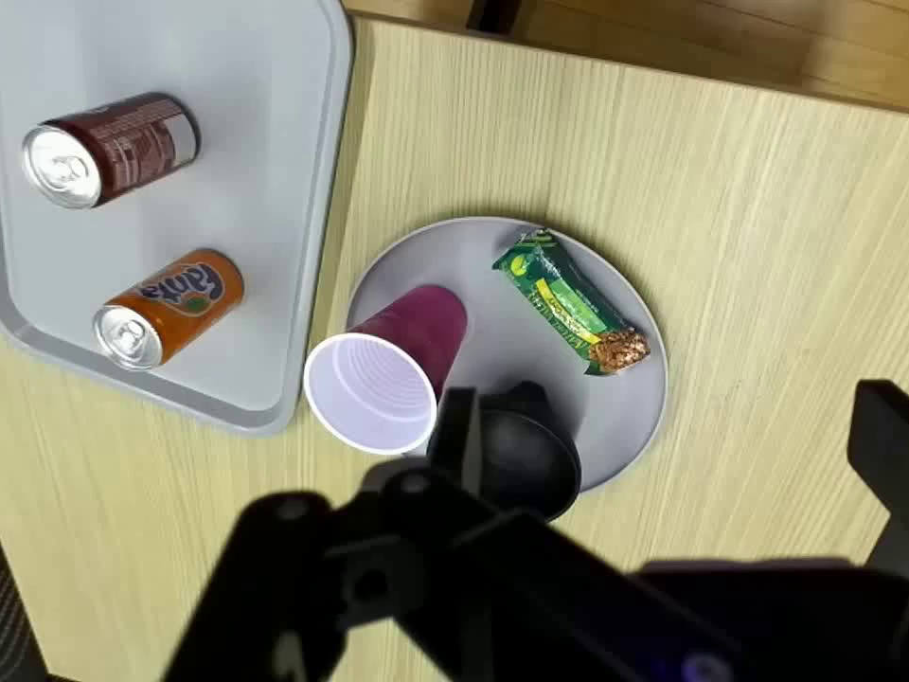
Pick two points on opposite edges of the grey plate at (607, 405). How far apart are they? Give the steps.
Actual size ≈ 24.6 cm
Edge pixels: (400, 240), (661, 421)
Size in pixels = √((661 - 400)² + (421 - 240)²) = 318 px
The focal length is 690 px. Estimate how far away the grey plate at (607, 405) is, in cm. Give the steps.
Distance = focal length × actual size / size in pixels = 690 × 24.6 / 318 = 53.4 cm
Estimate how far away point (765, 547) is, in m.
0.605
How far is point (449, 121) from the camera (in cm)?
47.9
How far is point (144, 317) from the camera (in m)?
0.479
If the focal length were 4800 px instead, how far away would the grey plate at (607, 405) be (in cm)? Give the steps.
Distance = focal length × actual size / size in pixels = 4800 × 24.6 / 318 = 371.3 cm
